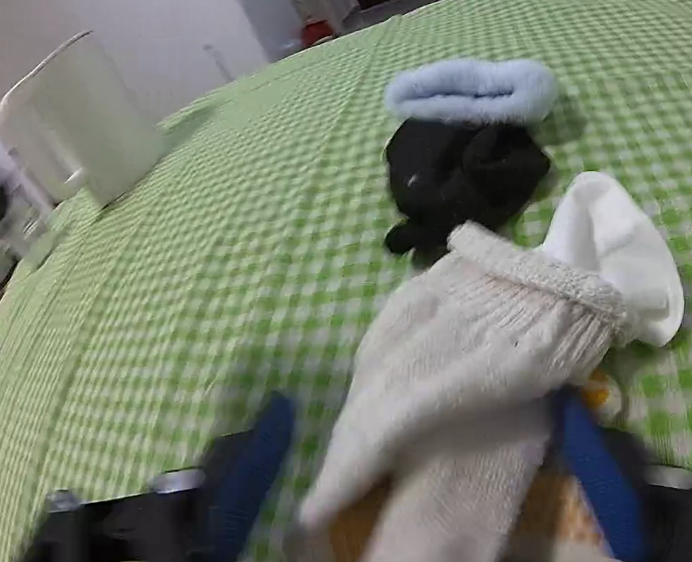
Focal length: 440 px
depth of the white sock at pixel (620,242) About 121 millimetres
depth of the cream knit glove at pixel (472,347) About 97 millimetres
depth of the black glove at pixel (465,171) About 172 millimetres
